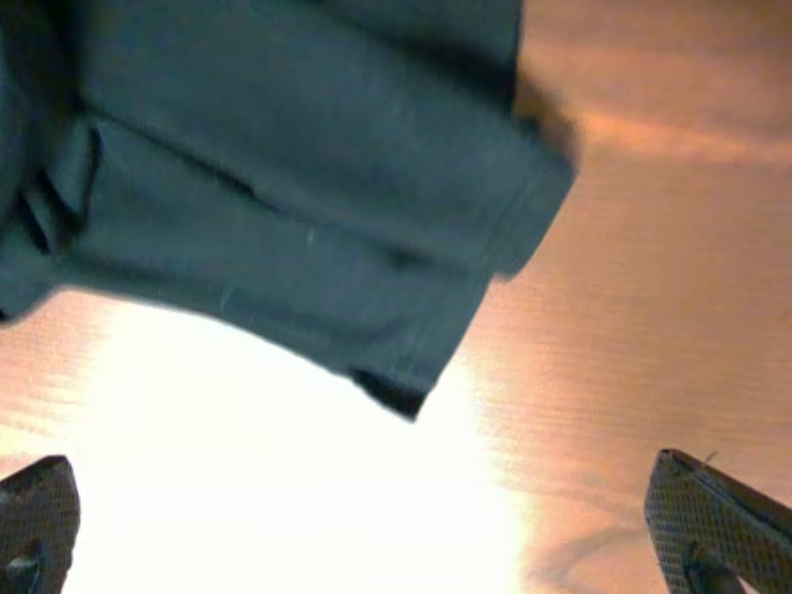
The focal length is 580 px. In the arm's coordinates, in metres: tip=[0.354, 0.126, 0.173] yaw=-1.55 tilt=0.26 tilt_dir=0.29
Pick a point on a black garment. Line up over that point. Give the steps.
Black garment: pixel (229, 148)
Where the gripper would land: (386, 293)
Gap right in the image ≈ -0.072 m
Gap up in the image ≈ 0.067 m
Image right, in the arm's axes = (cos(yaw), sin(yaw)) = (cos(-1.55), sin(-1.55)) = (0.021, -1.000)
Image up, in the arm's axes = (-sin(yaw), cos(yaw)) = (1.000, 0.021)
Move = gap right * image right + gap up * image up = -0.072 * (0.021, -1.000) + 0.067 * (1.000, 0.021) = (0.065, 0.073) m
Goal = tip + move = (0.354, 0.126) + (0.065, 0.073) = (0.419, 0.199) m
Length of the move = sqrt(0.065^2 + 0.073^2) = 0.098 m
Lined up already (within 0.02 m)? 0.098 >= 0.02, so no
